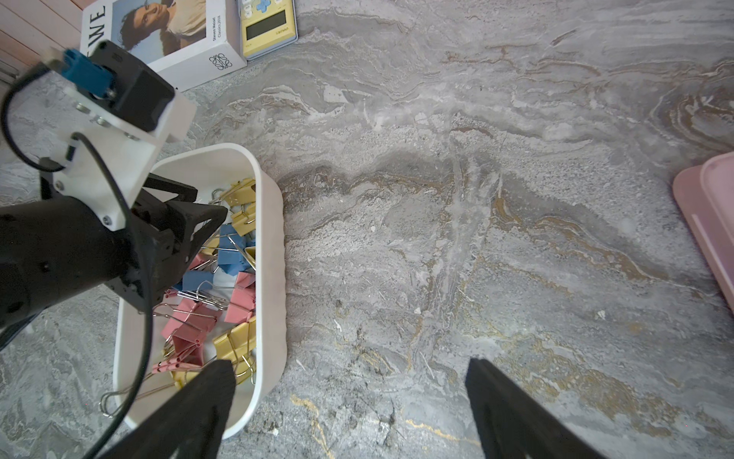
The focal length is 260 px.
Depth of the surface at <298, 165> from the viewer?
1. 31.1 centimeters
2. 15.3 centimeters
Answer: 1. 31.1 centimeters
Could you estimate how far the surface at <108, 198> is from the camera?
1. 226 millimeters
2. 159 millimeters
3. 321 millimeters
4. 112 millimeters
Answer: 2. 159 millimeters
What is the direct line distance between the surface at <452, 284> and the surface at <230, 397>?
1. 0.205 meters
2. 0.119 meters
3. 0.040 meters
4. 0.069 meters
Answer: 1. 0.205 meters
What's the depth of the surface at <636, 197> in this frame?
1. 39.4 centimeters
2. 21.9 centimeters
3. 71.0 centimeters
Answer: 2. 21.9 centimeters
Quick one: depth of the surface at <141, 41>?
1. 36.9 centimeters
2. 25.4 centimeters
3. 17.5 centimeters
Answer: 1. 36.9 centimeters
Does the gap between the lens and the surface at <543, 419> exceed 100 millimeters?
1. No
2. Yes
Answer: 1. No
